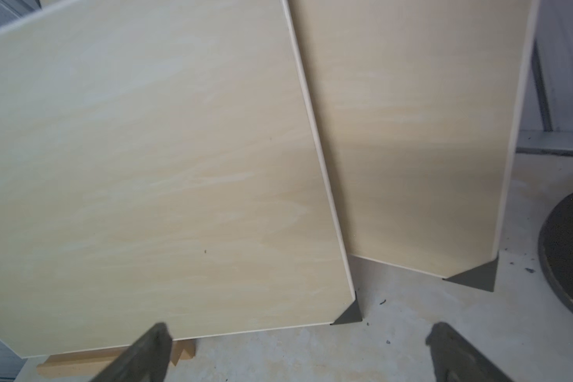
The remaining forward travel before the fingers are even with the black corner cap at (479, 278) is 3 inches.
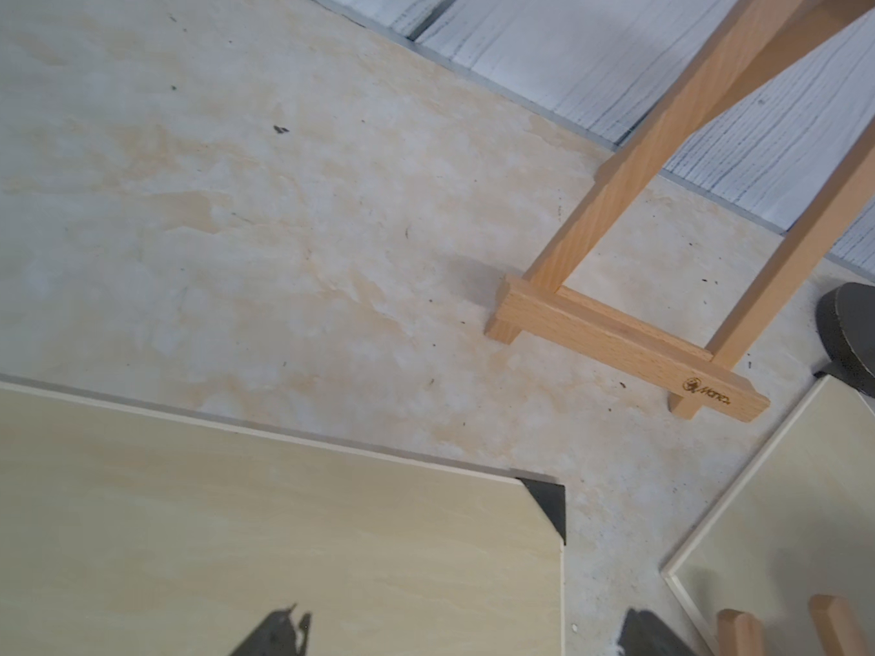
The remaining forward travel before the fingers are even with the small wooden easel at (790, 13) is 7 inches.
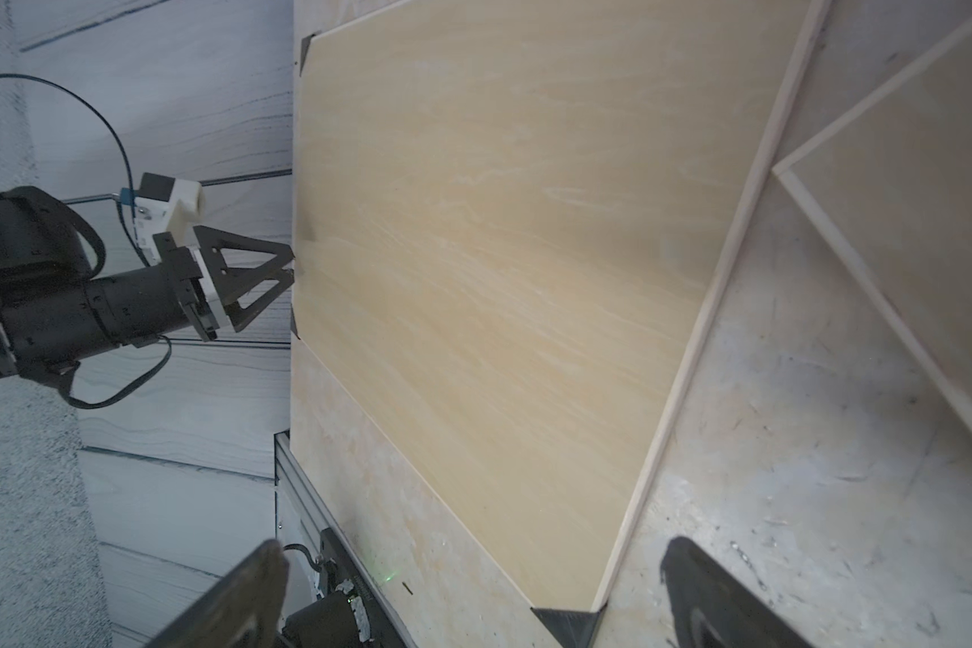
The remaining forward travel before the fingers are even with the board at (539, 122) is 6 inches.
